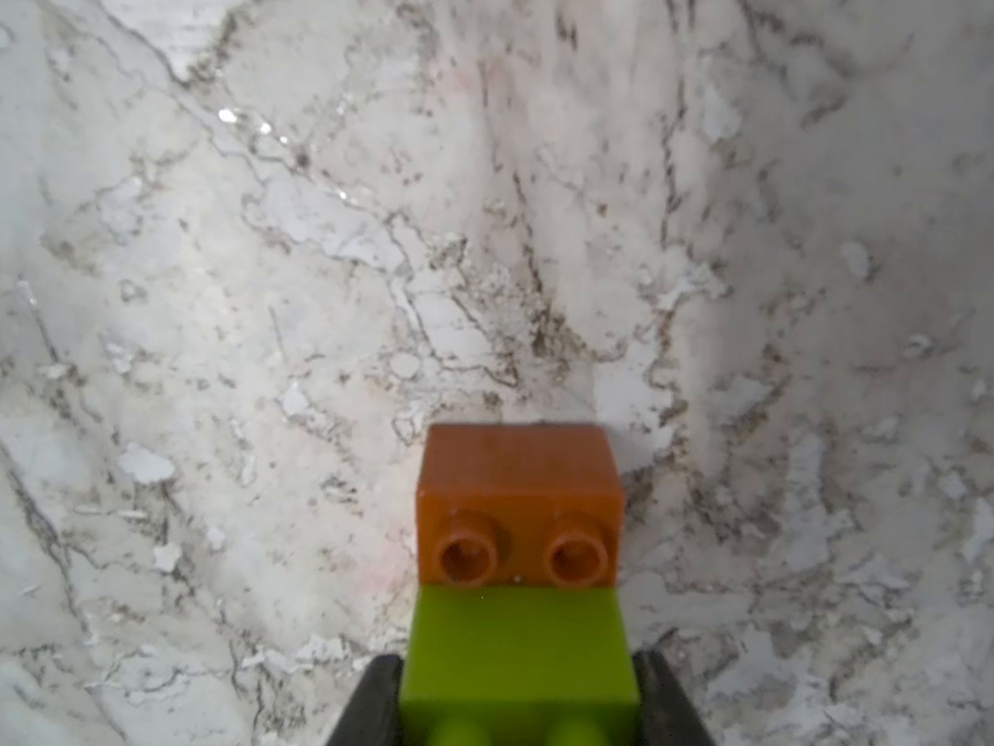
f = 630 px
Can you tell whether the lego at (518, 489) is broader than 1.4 centimetres? (Y/N)

Y

In the actual world, the lego at (518, 489) is how far from the lime green brick at (518, 698)?

roughly 2.6 centimetres

Depth estimate for the lime green brick, please.

roughly 7.9 centimetres

